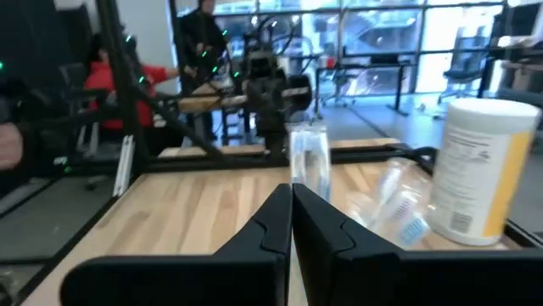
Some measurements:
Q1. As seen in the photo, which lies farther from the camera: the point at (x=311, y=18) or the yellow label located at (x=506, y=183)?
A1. the point at (x=311, y=18)

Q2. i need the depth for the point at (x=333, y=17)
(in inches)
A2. 170.1 in

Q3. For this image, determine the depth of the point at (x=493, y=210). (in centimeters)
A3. 39.9 cm

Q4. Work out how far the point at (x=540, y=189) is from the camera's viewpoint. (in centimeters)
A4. 204.7 cm

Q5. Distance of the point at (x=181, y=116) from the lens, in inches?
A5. 68.6 in

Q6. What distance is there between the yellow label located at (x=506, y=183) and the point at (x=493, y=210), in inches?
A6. 1.8 in

